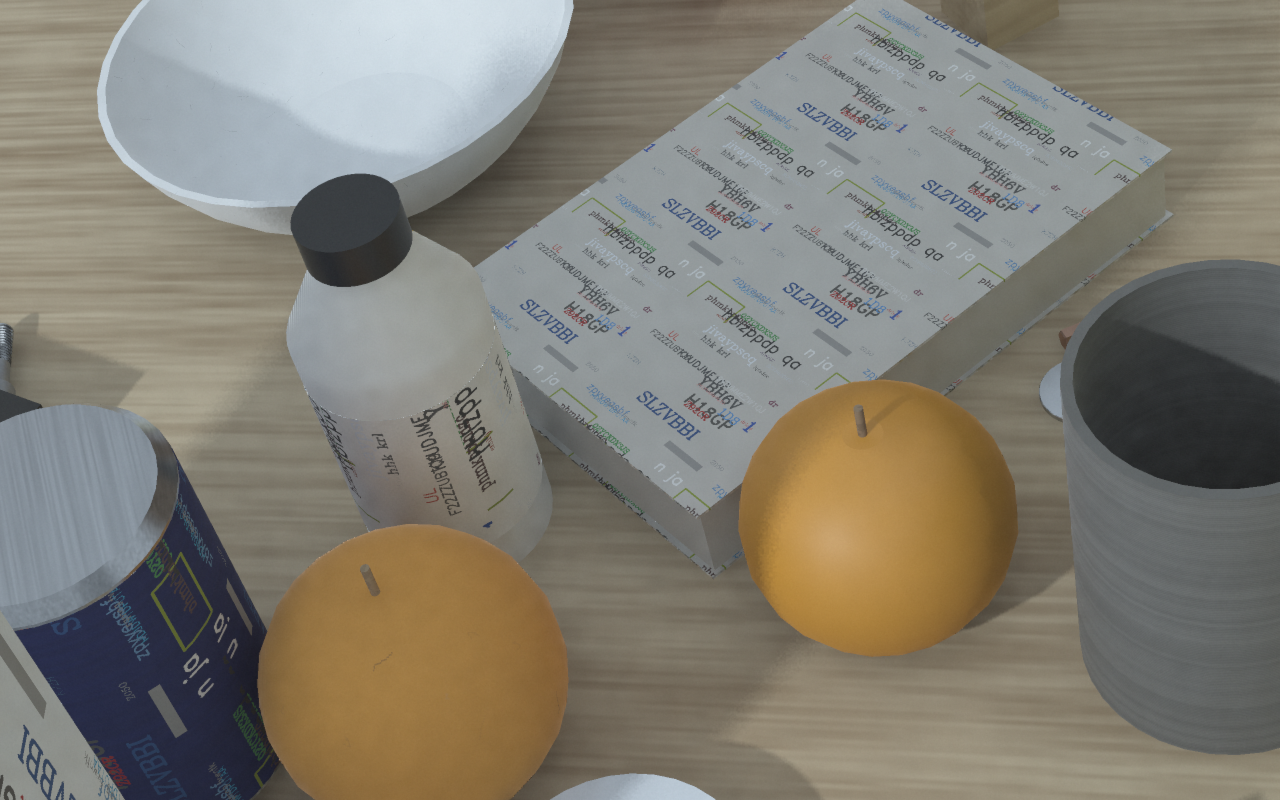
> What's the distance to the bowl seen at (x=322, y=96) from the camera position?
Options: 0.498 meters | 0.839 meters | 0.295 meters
0.839 meters
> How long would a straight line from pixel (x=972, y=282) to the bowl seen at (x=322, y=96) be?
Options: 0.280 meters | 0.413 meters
0.280 meters
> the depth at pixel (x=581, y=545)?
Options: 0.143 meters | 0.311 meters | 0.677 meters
0.677 meters
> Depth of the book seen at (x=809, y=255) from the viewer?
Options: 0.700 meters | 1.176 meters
0.700 meters
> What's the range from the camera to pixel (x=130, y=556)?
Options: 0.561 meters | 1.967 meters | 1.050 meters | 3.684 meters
0.561 meters
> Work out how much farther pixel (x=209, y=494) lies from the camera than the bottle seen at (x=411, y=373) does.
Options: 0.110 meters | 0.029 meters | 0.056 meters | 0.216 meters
0.110 meters
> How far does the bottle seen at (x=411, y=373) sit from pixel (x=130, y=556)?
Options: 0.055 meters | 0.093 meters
0.093 meters
